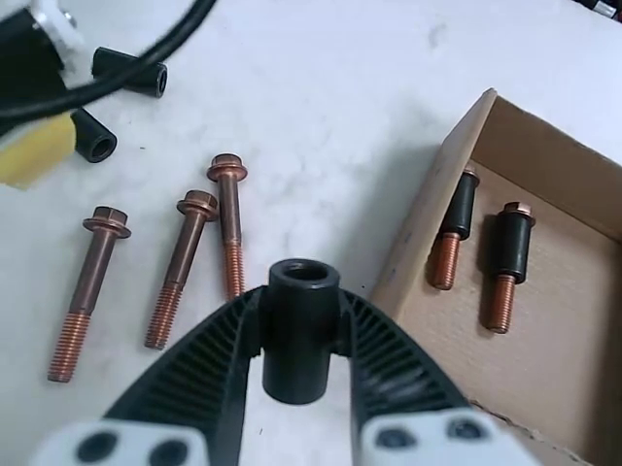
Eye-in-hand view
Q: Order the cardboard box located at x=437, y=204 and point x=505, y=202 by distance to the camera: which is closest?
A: the cardboard box located at x=437, y=204
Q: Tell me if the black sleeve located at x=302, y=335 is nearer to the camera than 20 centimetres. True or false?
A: true
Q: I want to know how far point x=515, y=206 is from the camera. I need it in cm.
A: 24.9 centimetres
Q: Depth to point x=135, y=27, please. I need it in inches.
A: 10.1 inches
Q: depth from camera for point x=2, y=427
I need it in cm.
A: 17.3 centimetres
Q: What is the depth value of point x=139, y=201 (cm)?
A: 21.9 centimetres
